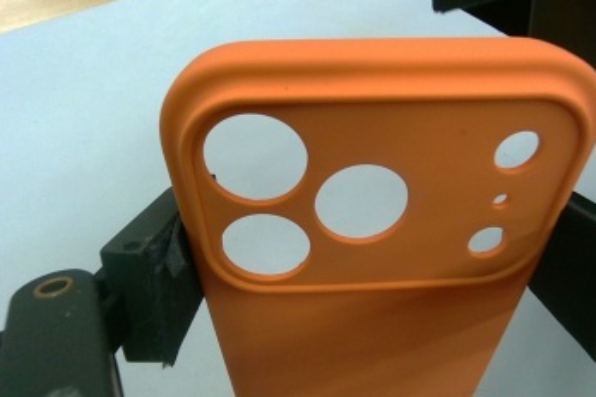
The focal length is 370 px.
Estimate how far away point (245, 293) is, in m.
0.077
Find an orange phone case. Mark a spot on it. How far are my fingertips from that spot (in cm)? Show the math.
Where the fingertips would meet: at (357, 212), depth: about 11.2 cm
Orange phone case: at (377, 322), depth: about 8.2 cm
Ahead = object depth - fingertip depth = 8.2 - 11.2 = -3.0 cm
Right of the fingertips: about 0.2 cm
Down from the fingertips: about 2.3 cm
Distance = sqrt(ahead^2 + right^2 + down^2) = sqrt((-3.0)^2 + 0.2^2 + 2.3^2) = 3.8 cm
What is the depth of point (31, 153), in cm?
22.6
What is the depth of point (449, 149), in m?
0.061
